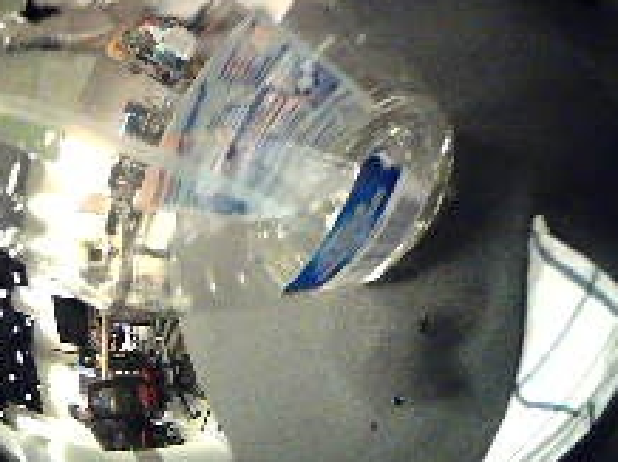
If you stretched a string from the spot at pixel x=449, y=344 straight to the spot at pixel x=437, y=222, how long would it be, in millimeters? Just the number.
Answer:
66
What's the straight distance from the spot at pixel x=367, y=284 over to the spot at pixel x=437, y=259, in millimeters? Just the number.
Answer:
45
Given 200 millimetres, is the spot at pixel x=384, y=282 nearer the camera than that? Return a boolean.
Answer:
true
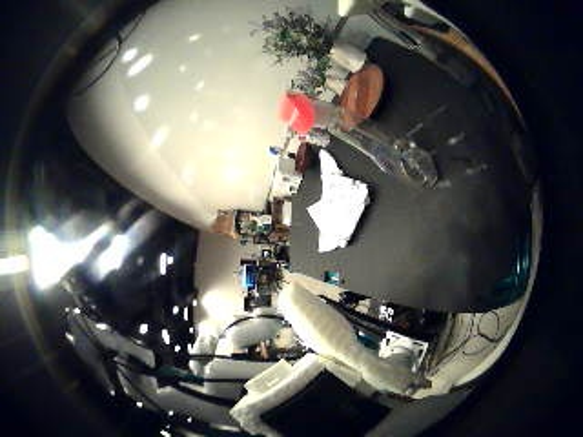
If you stretched a string from the spot at pixel x=232, y=175 straight to the spot at pixel x=398, y=172, how long would it be, in millimeters? Just the number.
Answer:
1596
What's the straight distance from the spot at pixel x=314, y=233 over to the spot at pixel x=379, y=235, in millimeters? Just the number.
Answer:
376
Given 3000 millimetres, is the spot at pixel x=214, y=277 nearer the camera than that? Return a boolean.
Answer:
false
